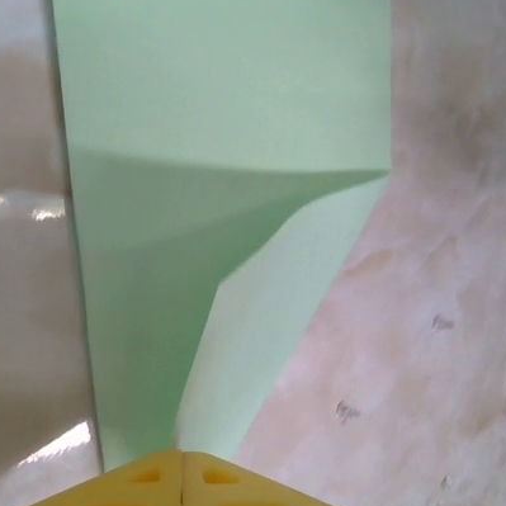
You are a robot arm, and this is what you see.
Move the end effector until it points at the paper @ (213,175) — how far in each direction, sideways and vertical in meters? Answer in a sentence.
Lining the jaws up with the paper @ (213,175) requires a translation of 0.007 m right and 0.046 m up.
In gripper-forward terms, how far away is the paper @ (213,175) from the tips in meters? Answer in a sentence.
Only counting the approach direction, the paper @ (213,175) is forward of the fingertip plane by 0.045 m.
